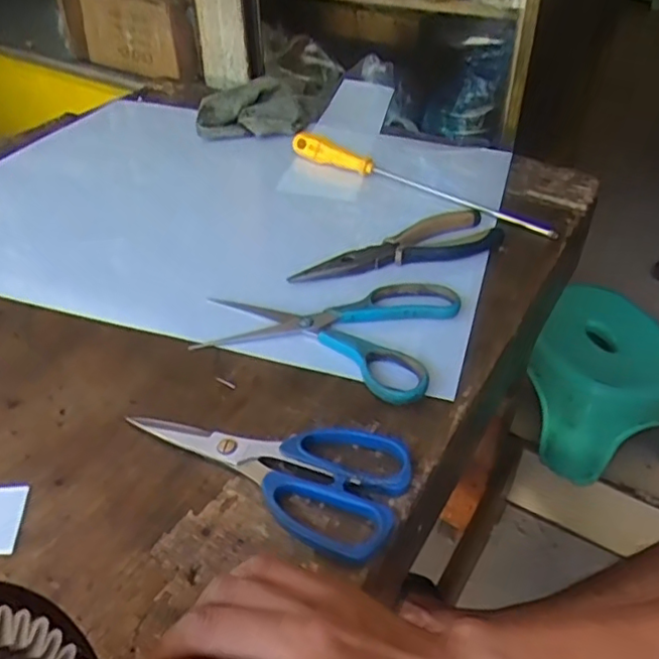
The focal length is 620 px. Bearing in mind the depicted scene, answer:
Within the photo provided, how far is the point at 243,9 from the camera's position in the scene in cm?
92.8

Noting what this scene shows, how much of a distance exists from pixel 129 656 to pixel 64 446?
0.472ft

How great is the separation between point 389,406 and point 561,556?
0.793 metres

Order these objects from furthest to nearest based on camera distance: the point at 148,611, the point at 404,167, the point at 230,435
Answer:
1. the point at 404,167
2. the point at 230,435
3. the point at 148,611

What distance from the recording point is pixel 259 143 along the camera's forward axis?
72.4 centimetres

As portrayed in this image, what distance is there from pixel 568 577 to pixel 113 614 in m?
0.920

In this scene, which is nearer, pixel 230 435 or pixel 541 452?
pixel 230 435

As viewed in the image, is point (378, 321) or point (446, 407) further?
point (378, 321)

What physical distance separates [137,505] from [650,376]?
2.508 feet

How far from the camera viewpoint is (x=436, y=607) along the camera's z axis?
65.4 cm

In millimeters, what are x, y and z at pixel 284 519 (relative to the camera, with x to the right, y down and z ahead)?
(-24, 103, 335)

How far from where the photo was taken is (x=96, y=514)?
353 millimetres

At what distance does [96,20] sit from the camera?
54.66 inches

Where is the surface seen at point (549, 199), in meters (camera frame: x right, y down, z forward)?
(0.225, -0.133, 0.630)

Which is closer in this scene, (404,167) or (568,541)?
(404,167)

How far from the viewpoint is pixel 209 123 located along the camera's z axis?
29.22 inches

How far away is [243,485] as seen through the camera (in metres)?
0.366

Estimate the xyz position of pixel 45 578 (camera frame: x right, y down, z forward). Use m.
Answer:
(-0.148, 0.130, 0.322)

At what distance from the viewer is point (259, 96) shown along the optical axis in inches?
30.16

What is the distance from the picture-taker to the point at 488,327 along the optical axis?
1.562 feet

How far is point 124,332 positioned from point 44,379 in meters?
0.067

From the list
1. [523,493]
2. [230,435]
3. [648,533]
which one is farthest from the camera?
[523,493]

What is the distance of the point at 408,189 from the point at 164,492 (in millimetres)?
409
